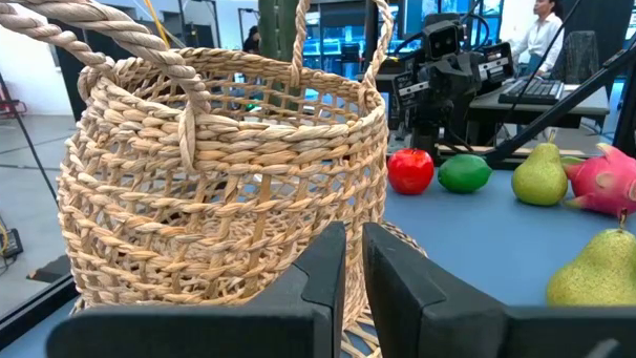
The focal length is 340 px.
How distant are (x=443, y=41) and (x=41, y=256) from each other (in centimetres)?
233.0

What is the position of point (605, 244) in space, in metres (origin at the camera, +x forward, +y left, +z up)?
(0.278, -0.241, -0.055)

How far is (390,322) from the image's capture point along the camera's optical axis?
79mm

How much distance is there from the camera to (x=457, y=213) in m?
0.529

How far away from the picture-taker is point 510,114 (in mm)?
960

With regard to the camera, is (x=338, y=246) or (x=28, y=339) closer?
(x=338, y=246)

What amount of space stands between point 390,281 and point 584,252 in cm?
30.7

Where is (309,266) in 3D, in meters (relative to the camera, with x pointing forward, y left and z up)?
(0.075, 0.002, -0.019)

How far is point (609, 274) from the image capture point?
27.0 cm

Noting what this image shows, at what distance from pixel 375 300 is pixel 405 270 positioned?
0.078 ft

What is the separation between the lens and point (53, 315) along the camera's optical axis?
358mm

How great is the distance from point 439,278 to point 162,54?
0.140 meters

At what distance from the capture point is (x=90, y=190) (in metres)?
0.166

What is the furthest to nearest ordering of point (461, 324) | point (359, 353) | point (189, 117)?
point (359, 353)
point (189, 117)
point (461, 324)

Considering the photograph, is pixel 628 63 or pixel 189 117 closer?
pixel 189 117

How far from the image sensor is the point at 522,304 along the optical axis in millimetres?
336

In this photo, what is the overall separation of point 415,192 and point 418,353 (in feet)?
1.802

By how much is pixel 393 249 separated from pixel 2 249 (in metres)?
2.611

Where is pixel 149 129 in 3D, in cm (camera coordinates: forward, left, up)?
(16.3, 8.0, 2.4)

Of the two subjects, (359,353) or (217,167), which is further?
(359,353)

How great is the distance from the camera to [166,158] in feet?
0.533

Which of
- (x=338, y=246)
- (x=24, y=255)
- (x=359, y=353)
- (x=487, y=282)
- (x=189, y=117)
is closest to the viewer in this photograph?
(x=338, y=246)

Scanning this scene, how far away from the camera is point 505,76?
53.8 centimetres
